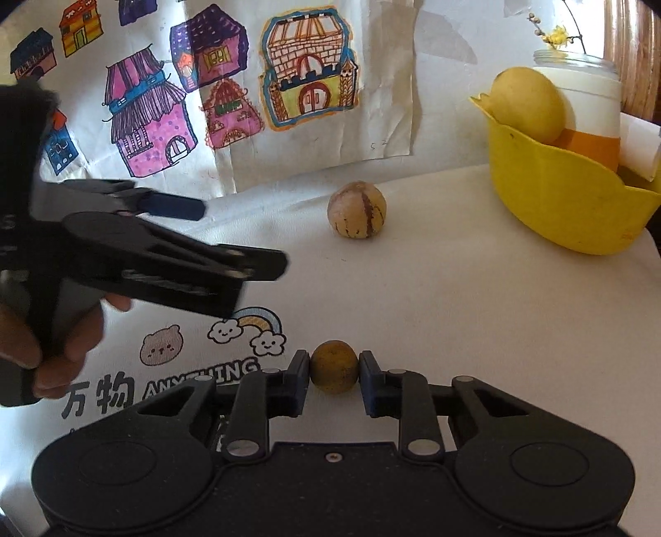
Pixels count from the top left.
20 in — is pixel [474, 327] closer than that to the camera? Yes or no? yes
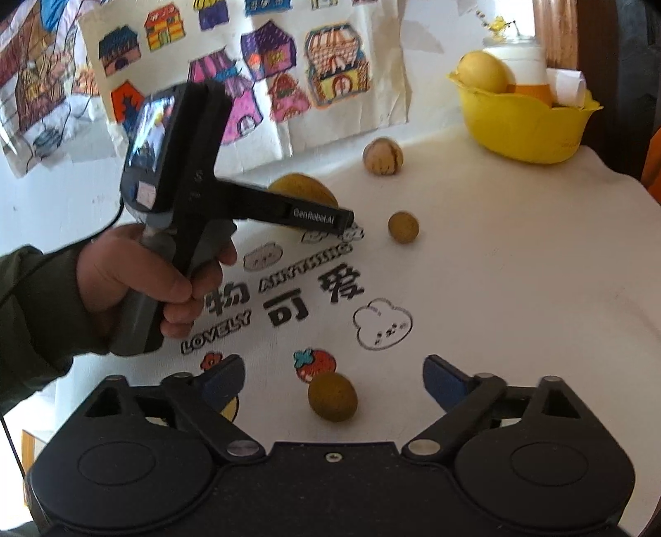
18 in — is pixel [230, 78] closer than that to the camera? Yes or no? yes
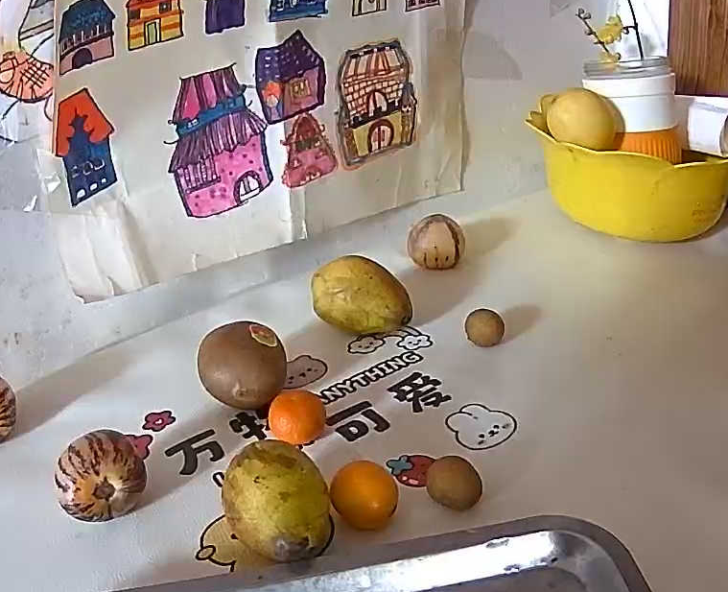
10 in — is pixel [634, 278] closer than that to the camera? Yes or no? no
